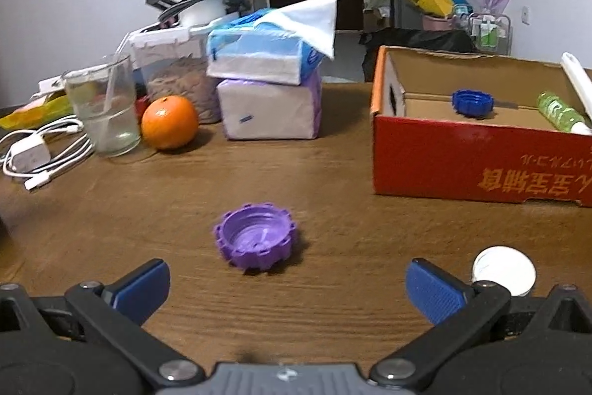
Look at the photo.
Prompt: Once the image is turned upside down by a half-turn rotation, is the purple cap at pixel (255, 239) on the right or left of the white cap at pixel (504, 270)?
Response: right

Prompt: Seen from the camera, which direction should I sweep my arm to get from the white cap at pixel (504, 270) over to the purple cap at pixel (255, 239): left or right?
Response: left

